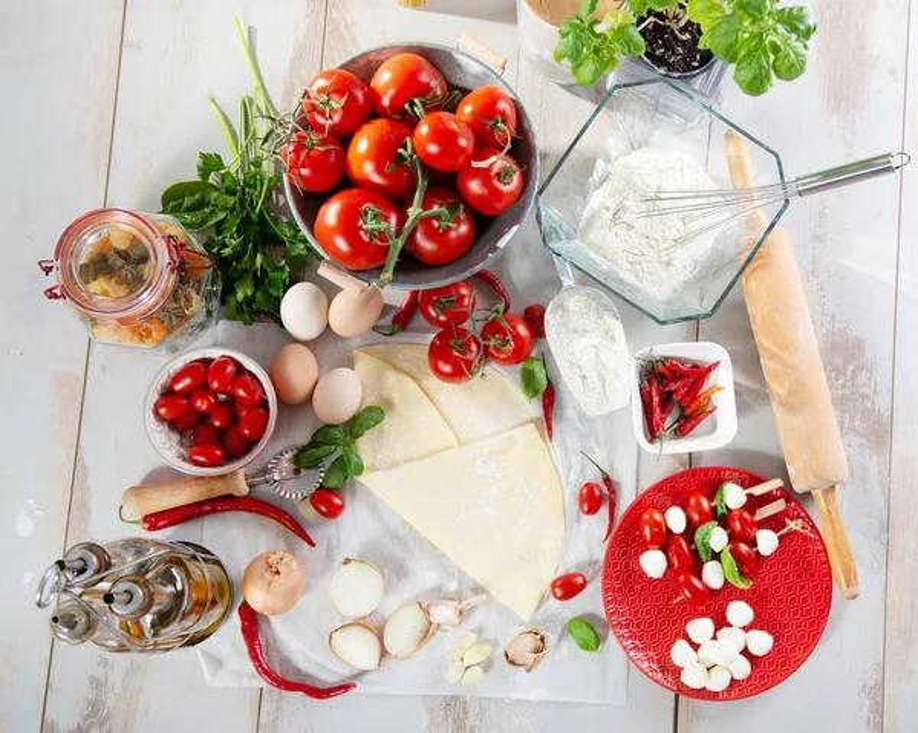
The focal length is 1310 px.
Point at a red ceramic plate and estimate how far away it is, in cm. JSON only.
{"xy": [768, 596], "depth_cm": 122.3}
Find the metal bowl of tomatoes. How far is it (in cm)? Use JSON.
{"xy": [401, 193], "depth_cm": 108.8}
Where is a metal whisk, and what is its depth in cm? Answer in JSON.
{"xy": [744, 199], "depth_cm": 115.9}
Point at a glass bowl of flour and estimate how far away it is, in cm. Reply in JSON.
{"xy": [651, 228], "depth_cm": 116.4}
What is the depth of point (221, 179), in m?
1.227
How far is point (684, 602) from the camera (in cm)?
122.4
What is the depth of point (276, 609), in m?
1.202
